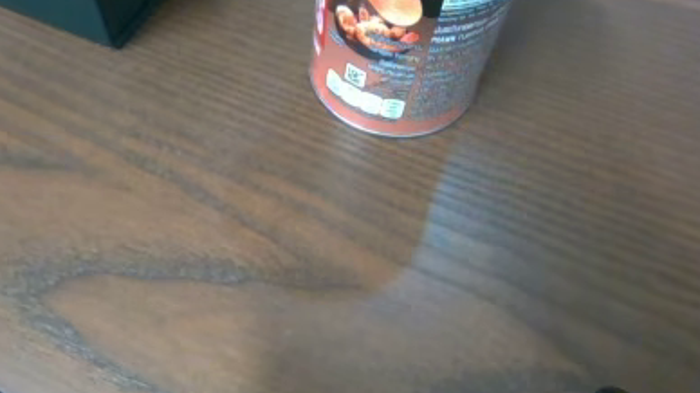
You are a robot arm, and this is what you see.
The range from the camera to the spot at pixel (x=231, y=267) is 19.5 centimeters.
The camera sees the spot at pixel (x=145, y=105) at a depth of 22.4 centimeters.
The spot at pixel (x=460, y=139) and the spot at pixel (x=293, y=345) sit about 10.3 centimeters from each other.
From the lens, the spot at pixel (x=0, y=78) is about 22.3 centimeters away.
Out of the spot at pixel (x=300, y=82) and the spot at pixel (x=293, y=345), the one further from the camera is the spot at pixel (x=300, y=82).
